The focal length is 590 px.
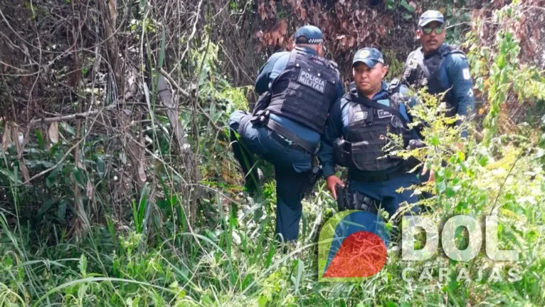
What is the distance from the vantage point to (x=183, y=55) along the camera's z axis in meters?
3.35

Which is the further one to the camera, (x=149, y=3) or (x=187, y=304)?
(x=149, y=3)

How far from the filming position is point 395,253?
286 centimetres

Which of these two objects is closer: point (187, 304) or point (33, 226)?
point (187, 304)

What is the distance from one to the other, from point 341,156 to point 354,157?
14 centimetres

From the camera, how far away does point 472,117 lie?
3424 millimetres

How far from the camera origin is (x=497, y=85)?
140 inches

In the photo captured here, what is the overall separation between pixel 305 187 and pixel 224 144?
69cm

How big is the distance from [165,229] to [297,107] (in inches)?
43.5

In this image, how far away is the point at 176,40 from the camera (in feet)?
11.1

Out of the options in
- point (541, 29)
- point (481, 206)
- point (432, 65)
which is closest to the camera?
point (481, 206)

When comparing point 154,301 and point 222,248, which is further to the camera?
point 222,248

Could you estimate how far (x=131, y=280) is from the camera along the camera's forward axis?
279cm

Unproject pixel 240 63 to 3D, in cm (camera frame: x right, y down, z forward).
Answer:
(-30, -82, 537)

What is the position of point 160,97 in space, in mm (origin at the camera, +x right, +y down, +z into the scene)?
(-658, -326, 3439)

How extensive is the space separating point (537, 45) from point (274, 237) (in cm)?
302

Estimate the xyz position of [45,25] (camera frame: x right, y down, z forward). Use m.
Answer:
(-1.26, -0.71, 3.24)

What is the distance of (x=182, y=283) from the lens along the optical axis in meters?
3.10

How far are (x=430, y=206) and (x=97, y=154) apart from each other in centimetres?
194

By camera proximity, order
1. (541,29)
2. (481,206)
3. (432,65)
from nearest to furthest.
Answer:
(481,206) → (432,65) → (541,29)

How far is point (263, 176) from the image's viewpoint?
426cm

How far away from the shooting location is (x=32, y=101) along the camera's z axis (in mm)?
3201

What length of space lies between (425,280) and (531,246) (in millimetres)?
508
